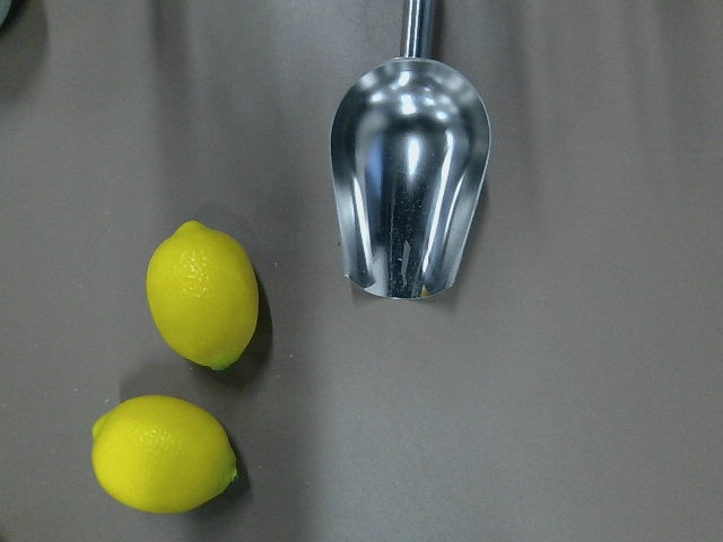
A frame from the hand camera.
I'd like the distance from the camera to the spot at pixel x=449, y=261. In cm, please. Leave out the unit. 34
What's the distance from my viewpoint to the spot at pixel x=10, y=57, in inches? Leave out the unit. 15
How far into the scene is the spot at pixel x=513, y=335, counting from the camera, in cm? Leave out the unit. 36
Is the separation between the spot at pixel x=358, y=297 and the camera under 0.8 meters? yes
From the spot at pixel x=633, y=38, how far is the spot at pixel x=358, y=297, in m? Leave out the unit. 0.25
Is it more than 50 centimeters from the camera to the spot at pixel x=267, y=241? no
